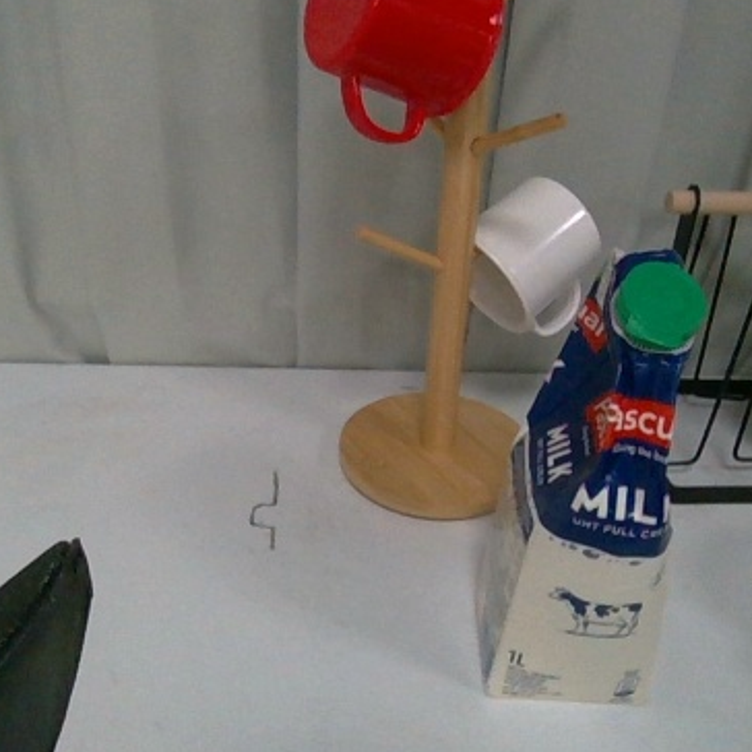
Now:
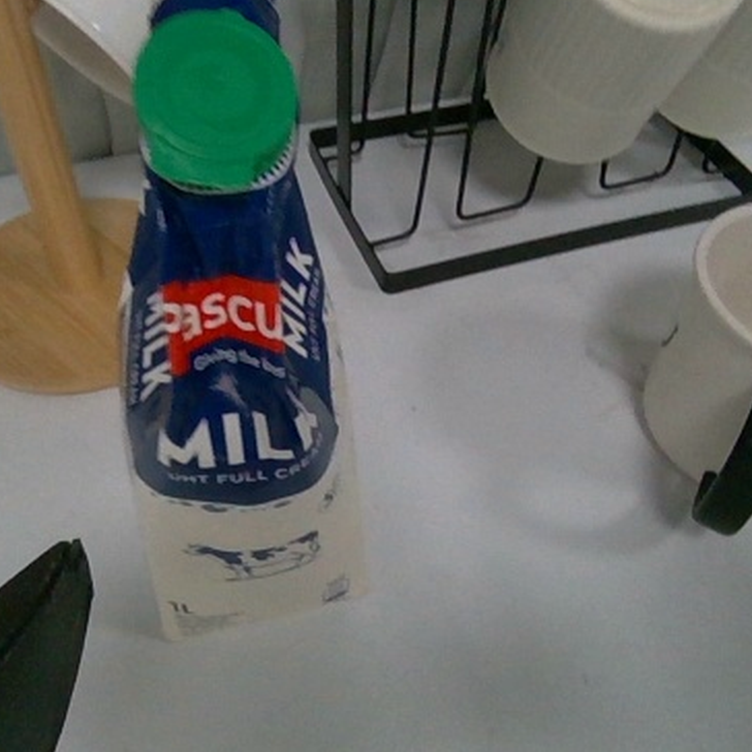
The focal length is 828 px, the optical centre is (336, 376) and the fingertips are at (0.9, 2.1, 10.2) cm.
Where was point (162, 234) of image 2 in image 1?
[616, 367]
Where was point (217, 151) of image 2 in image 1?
[662, 328]
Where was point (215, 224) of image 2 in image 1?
[646, 368]
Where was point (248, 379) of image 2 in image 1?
[640, 465]
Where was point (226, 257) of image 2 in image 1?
[647, 388]
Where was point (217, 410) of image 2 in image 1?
[616, 481]
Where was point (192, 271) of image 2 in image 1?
[626, 393]
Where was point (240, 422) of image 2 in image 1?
[627, 493]
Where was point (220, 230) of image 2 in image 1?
[648, 372]
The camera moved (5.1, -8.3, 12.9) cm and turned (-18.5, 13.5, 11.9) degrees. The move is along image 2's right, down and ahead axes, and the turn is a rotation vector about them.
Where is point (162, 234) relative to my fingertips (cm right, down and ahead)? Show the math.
Match in image 1: (616, 367)
Lens distortion: small
With the camera's turn undone = (616, 367) rotated by (18.5, -13.5, -11.9) degrees = (386, 57)
Shift in x = 386 − 162 = 224 px
Pixels from centre = 386 − 336 = 50 px
Depth = (focal length × move right − pixels from centre × move ahead) / shift = (828 × 5.1 − 50 × 12.9) / 224 = (4222.8 − 645) / 224 = 3577.8 / 224 = 16.0 cm
Right of the camera = (x − centre x) × depth / focal length = (162 − 336) × 16.0 / 828 = -3.4 cm
Down from the camera = (y − centre y) × depth / focal length = (234 − 376) × 16.0 / 828 = -2.7 cm
From the fingertips = (right, down, depth) − fingertips = (-3.4, -2.7, 16.0) − (0.9, 2.1, 10.2) = (-4.3, -4.8, 5.8) cm
Between the fingers? no
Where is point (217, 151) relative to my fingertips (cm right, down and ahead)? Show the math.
Match in image 1: (662, 328)
Lens distortion: small
With the camera's turn undone = (662, 328) rotated by (18.5, -13.5, -11.9) degrees = (424, 7)
Shift in x = 424 − 217 = 207 px
Pixels from centre = 424 − 336 = 88 px
Depth = (focal length × move right − pixels from centre × move ahead) / shift = (828 × 5.1 − 88 × 12.9) / 207 = (4222.8 − 1135.2) / 207 = 3087.6 / 207 = 14.9 cm
Right of the camera = (x − centre x) × depth / focal length = (217 − 336) × 14.9 / 828 = -2.1 cm
Down from the camera = (y − centre y) × depth / focal length = (151 − 376) × 14.9 / 828 = -4.0 cm
From the fingertips = (right, down, depth) − fingertips = (-2.1, -4.0, 14.9) − (0.9, 2.1, 10.2) = (-3.0, -6.1, 4.7) cm
Between the fingers? no
